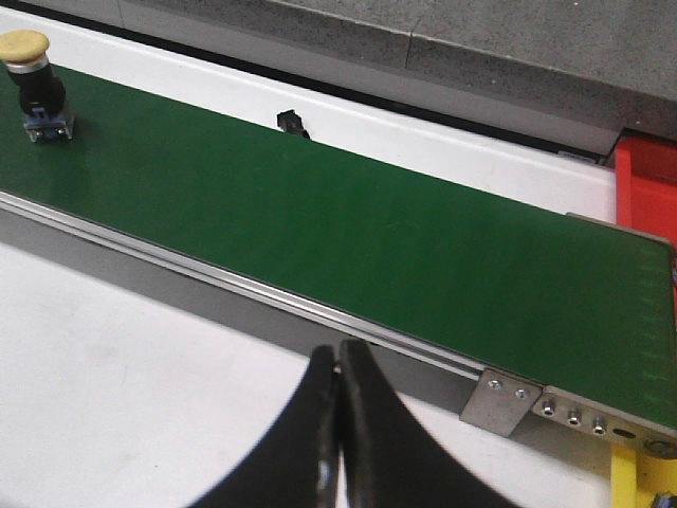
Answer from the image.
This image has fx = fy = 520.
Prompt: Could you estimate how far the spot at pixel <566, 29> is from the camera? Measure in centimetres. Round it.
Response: 54 centimetres or so.

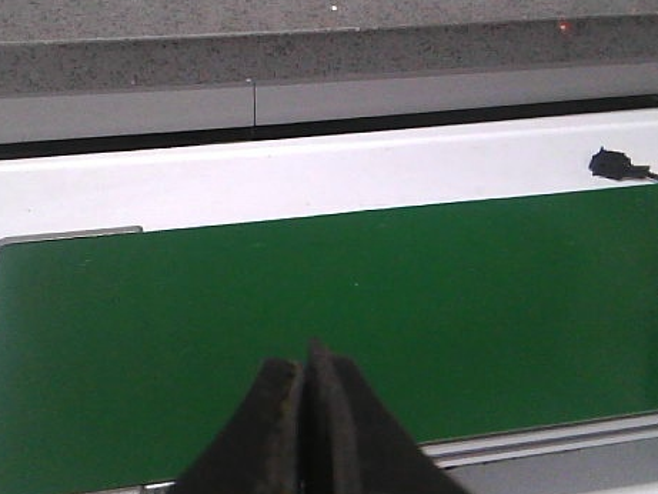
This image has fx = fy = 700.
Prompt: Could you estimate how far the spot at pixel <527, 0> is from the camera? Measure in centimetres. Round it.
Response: 55 centimetres or so.

